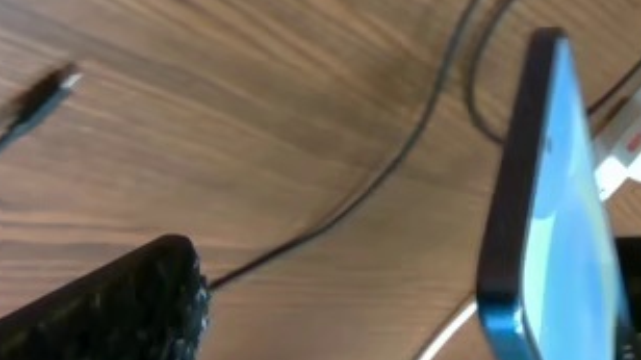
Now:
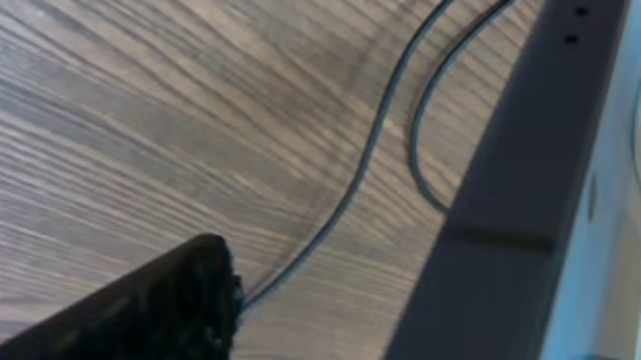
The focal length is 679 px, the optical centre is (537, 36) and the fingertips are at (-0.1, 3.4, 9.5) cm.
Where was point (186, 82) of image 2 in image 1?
[275, 41]
